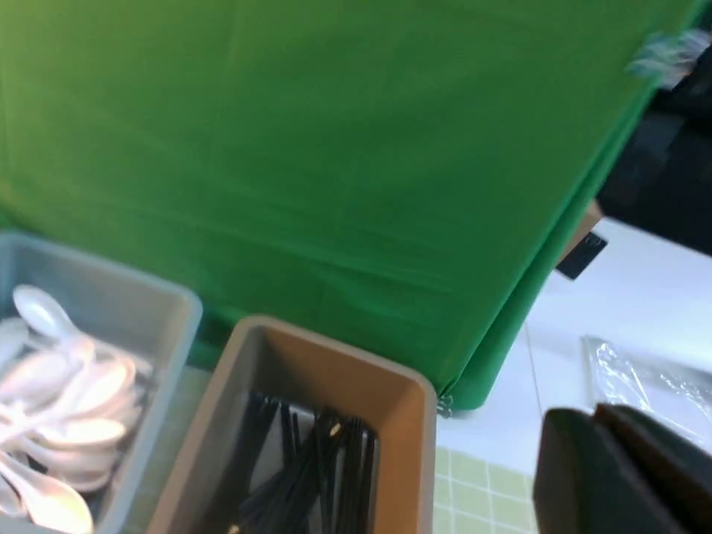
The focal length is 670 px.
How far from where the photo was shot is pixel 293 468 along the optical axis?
0.660 m

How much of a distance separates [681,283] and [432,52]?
927 millimetres

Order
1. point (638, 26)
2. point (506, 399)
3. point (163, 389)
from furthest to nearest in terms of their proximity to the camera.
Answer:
1. point (506, 399)
2. point (163, 389)
3. point (638, 26)

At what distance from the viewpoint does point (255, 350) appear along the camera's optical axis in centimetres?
69.8

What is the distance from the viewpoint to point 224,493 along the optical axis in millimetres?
629

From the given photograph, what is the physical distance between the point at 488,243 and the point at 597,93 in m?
0.162

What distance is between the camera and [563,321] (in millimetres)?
1038

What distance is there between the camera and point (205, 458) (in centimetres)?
59.2

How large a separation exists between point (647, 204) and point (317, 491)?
3.760 ft

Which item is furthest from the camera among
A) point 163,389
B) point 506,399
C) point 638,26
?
point 506,399

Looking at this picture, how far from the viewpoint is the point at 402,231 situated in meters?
0.626

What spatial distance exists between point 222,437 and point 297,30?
0.380 metres

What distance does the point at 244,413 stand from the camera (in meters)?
0.709

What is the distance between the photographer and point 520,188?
0.583m

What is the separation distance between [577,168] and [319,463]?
37.2cm

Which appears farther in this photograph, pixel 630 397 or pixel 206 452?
pixel 630 397

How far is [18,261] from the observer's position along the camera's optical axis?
2.253 ft

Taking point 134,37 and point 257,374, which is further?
point 257,374

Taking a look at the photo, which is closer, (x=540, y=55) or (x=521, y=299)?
(x=540, y=55)

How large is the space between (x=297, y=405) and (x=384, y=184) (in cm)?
28.6

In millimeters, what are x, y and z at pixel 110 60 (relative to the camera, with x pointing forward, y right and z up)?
(555, -202, 169)

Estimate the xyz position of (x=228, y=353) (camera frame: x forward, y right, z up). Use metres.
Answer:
(0.650, -0.124, -0.084)

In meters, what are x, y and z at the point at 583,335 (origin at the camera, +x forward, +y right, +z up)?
(1.025, 0.345, -0.104)
